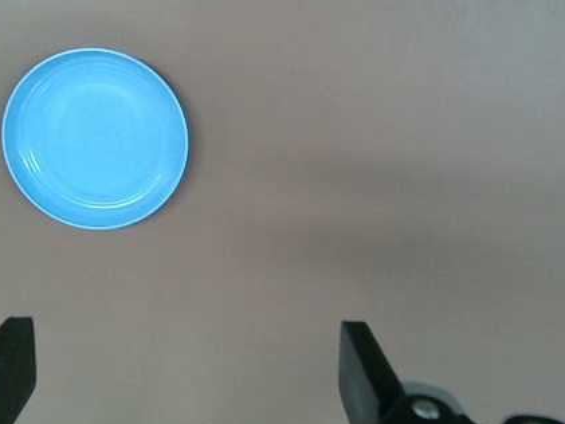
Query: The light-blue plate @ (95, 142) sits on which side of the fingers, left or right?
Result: Left
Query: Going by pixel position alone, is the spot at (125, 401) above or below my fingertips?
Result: Below
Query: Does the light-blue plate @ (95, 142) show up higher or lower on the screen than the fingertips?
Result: Higher
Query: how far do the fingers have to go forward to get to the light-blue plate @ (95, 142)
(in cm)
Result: ~40.6cm
